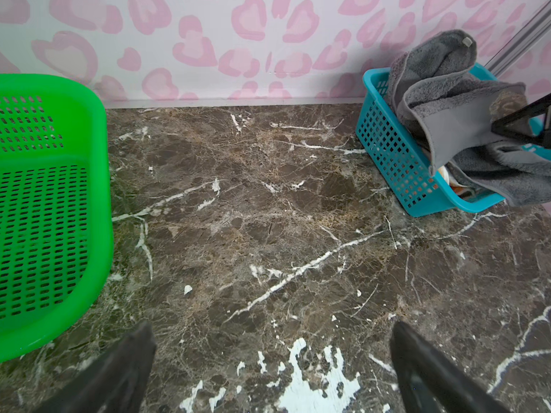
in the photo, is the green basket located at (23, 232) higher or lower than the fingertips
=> higher
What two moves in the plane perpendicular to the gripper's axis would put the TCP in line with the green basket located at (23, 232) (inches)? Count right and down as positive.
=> [-10.9, 2.7]
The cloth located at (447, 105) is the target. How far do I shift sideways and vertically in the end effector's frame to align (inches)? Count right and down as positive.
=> [10.1, -1.7]
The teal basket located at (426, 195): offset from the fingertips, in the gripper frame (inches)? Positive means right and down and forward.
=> [9.6, 3.0, 10.5]
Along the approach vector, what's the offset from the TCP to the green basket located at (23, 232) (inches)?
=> 6.7
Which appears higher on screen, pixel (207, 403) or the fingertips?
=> the fingertips
